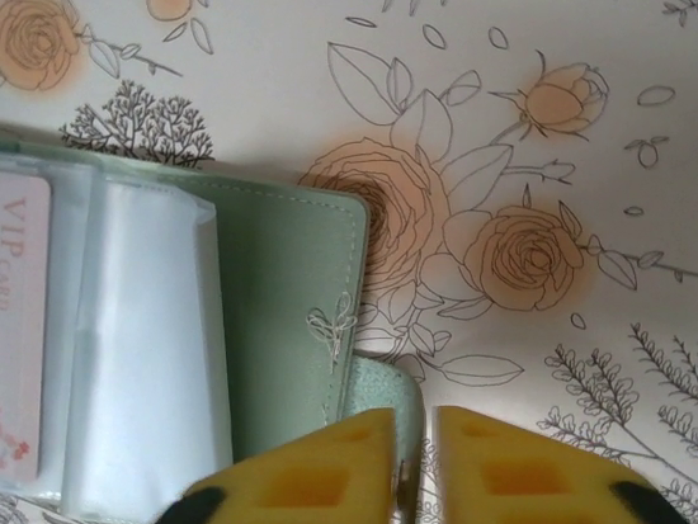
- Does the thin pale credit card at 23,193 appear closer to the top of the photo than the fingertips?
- Yes
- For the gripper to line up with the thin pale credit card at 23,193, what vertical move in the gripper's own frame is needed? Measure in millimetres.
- Up by 29 millimeters
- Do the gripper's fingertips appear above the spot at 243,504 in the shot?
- Yes
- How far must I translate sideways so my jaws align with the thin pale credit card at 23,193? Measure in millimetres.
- Left by 102 millimeters
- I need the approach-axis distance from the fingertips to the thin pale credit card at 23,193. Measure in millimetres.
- 53 millimeters
